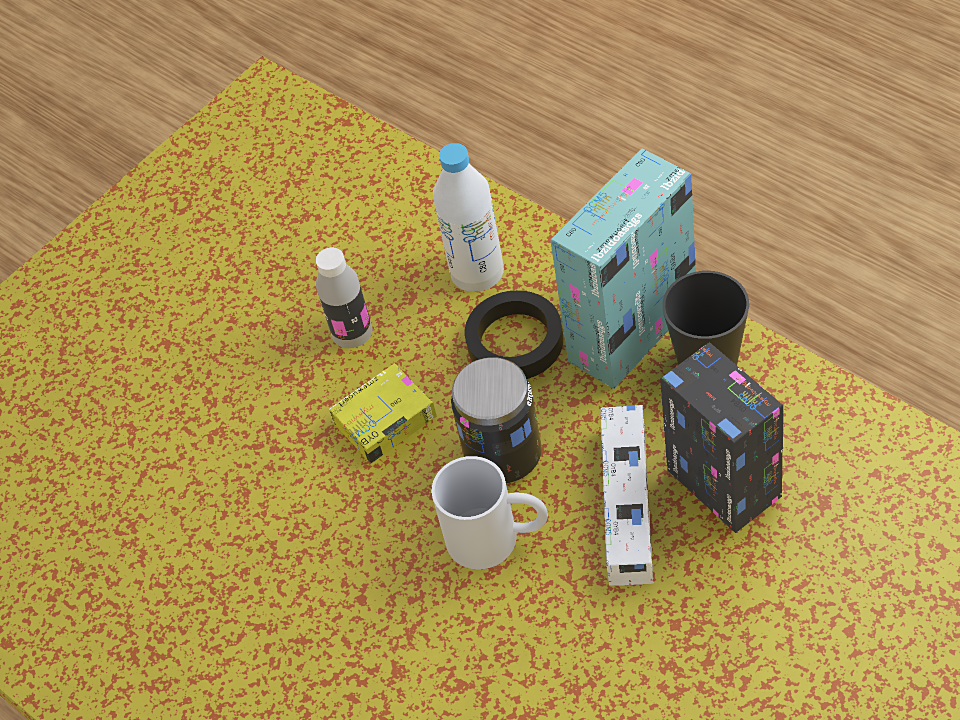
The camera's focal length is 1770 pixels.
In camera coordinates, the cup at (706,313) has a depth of 1.87 m.
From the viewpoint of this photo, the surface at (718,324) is 1.87 m away.
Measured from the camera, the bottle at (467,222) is 1.89 m away.
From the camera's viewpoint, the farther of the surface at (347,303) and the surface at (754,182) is the surface at (754,182).
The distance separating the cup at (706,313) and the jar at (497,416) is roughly 0.28 m.
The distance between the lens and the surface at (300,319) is 1.99 m.
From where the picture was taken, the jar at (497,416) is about 1.73 m away.
